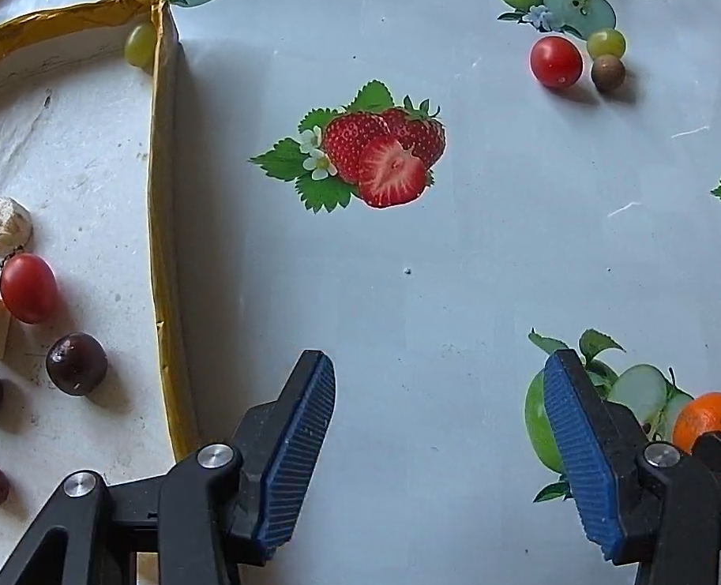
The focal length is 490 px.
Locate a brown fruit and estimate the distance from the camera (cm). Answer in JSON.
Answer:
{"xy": [609, 73], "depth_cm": 23.1}

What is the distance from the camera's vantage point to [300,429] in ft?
0.323

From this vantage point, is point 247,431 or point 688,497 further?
point 247,431

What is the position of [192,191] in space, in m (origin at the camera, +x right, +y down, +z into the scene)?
(-0.083, -0.047, 0.224)

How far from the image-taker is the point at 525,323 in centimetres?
20.6

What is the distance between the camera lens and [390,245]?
0.218 meters

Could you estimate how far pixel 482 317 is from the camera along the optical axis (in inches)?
8.16

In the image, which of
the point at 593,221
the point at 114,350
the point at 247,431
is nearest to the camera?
the point at 247,431

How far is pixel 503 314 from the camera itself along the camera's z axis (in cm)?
20.8

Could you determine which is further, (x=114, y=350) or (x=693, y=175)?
(x=693, y=175)

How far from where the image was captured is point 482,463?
0.187 m

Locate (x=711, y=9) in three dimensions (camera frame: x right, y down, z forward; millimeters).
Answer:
(276, -223, 264)

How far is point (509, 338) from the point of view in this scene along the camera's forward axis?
0.204 m

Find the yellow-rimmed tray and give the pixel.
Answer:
(167, 223)

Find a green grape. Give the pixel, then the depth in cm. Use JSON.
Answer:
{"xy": [139, 43], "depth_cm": 22.3}

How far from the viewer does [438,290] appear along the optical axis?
0.212m

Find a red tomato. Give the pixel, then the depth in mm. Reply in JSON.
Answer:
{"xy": [556, 62], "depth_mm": 227}

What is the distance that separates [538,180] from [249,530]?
21.2 cm

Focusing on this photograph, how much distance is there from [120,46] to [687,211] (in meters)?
0.343

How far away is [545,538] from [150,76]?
30.2 cm

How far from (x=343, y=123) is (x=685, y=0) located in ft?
0.967
